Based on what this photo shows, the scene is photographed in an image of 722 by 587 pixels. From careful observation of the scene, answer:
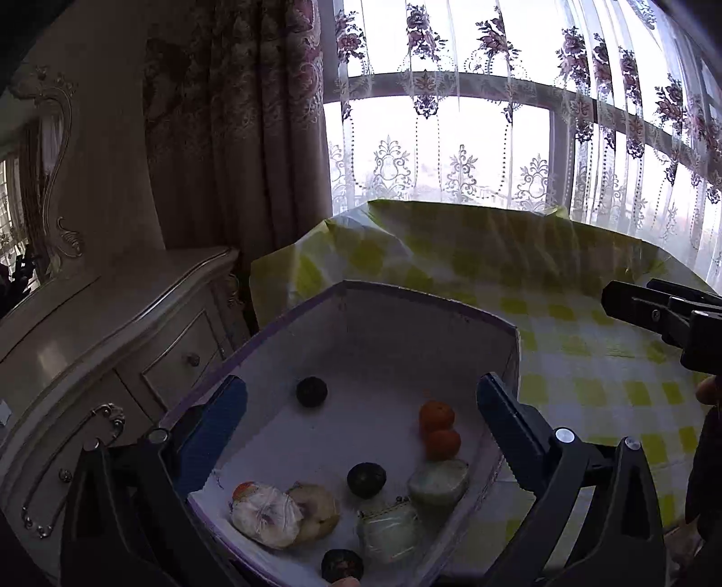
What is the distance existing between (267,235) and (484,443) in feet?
1.86

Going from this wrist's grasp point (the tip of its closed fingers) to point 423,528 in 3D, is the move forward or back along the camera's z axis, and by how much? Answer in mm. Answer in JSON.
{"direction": "forward", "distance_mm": 53}

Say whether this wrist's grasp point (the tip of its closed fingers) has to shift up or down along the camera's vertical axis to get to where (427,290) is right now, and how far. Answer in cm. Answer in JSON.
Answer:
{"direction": "up", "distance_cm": 5.3}

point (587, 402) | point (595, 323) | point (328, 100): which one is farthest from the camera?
point (328, 100)

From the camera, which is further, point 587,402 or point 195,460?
point 587,402

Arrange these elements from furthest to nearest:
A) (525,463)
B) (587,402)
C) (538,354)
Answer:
(538,354) > (587,402) > (525,463)

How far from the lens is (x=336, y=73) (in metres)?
0.54

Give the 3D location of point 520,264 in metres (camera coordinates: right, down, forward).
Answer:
(0.373, -0.083, 0.579)

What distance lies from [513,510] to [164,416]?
1.181ft

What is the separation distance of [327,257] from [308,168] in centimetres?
21.5

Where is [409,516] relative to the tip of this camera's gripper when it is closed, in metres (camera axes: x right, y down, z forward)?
(0.042, 0.159, 0.060)

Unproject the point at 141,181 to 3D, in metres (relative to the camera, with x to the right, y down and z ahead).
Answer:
(-0.714, -0.381, 0.622)

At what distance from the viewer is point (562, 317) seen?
1.545 ft

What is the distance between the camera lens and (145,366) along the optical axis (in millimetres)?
366

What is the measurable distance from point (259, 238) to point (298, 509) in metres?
0.54

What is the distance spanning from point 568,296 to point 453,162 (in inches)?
16.83

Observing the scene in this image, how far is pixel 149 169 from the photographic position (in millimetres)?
625

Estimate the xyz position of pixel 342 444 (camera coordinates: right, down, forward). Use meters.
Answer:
(-0.024, 0.170, 0.298)

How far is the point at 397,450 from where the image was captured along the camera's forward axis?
28.6 cm

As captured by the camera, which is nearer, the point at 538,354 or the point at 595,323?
the point at 538,354

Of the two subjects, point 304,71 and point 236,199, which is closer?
point 304,71

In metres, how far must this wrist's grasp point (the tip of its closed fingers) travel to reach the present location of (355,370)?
0.28

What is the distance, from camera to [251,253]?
23.27 inches

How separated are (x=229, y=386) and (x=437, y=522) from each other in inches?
9.37

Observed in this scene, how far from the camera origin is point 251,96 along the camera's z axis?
1.372 ft

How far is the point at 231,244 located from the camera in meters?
0.61

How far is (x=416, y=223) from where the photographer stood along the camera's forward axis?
61.1 cm
